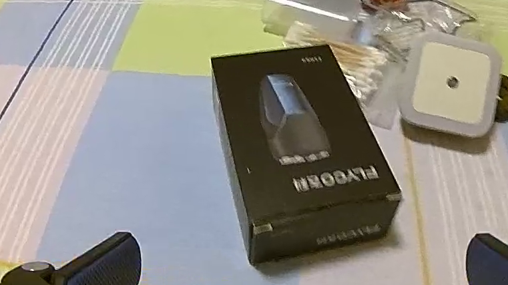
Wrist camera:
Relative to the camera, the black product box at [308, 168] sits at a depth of 9.9 inches.
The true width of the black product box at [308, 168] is 3.1 inches.
